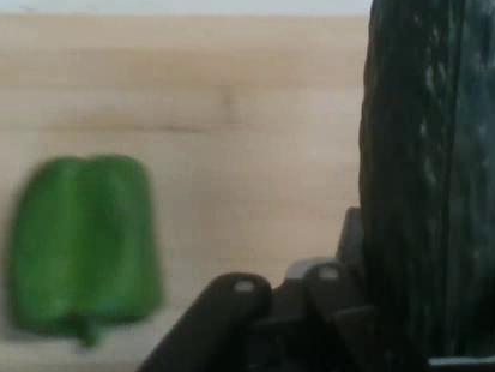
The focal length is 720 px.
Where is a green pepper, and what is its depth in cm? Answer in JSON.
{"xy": [85, 245], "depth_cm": 31.8}
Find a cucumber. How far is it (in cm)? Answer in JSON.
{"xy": [450, 99], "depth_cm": 13.7}
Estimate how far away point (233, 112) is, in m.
0.41
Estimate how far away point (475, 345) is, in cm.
14.8
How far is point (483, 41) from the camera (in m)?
0.14
